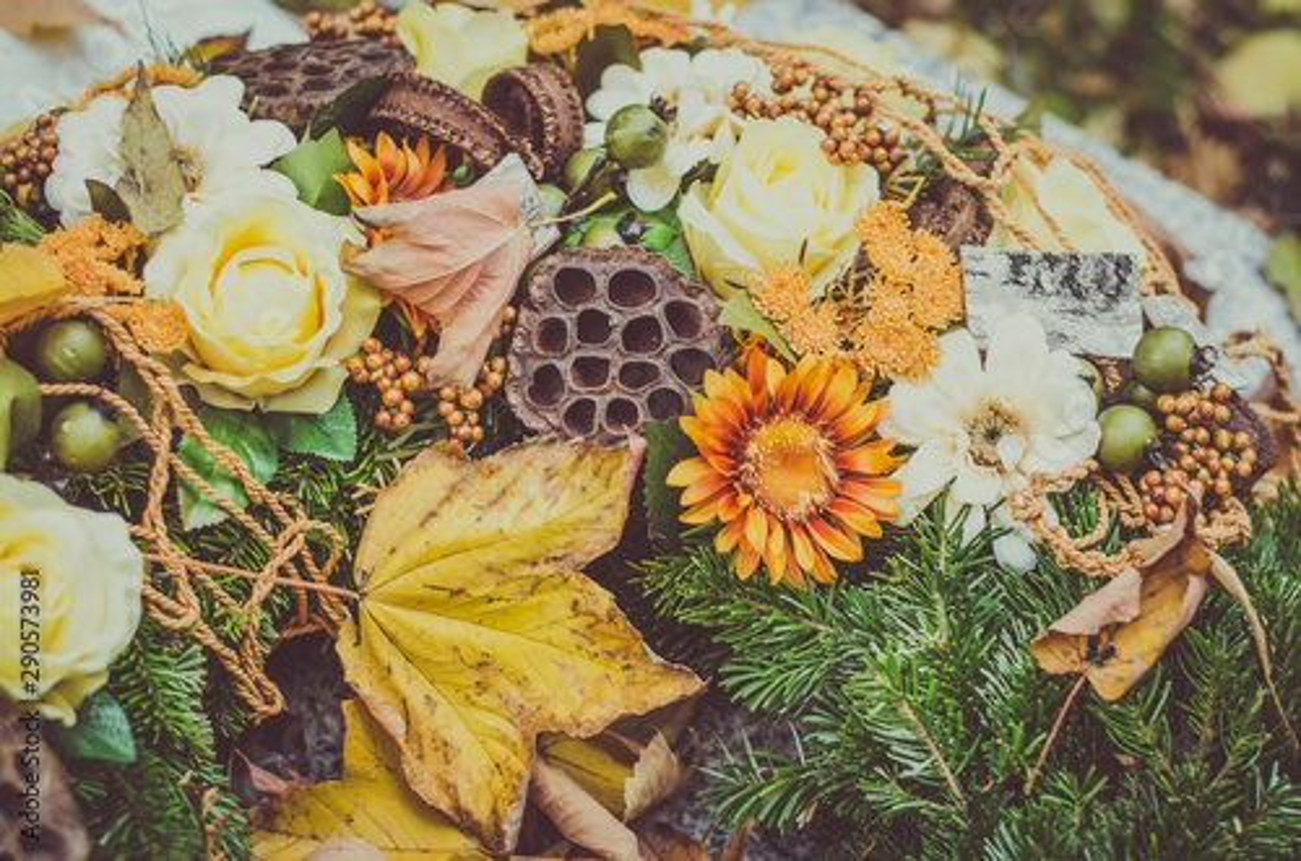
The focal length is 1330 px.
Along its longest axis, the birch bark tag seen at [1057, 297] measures 7.2 centimetres.
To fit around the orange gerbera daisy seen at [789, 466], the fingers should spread 8.6 centimetres.
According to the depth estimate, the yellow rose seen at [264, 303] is 48.0 centimetres from the camera.
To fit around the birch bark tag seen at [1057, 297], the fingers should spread 3.7 centimetres.
